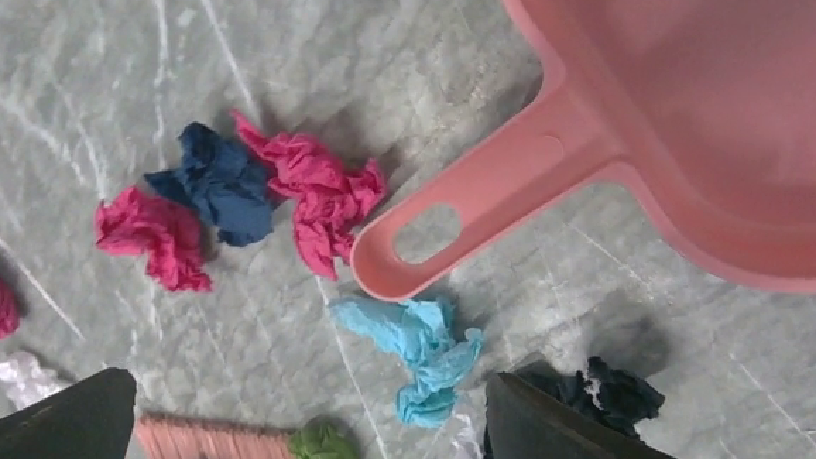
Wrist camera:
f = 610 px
<question>Which direction, right or left, must x grow across the image so that the handle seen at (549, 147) gets a smaller x than the pink dustpan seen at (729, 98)?</question>
<answer>right</answer>
<question>If this image were displayed mirrored, would the pink dustpan show up on the left or right half?</question>
<answer>left</answer>
<question>Which side of the image has the handle in it, right or left?</question>
<answer>right</answer>
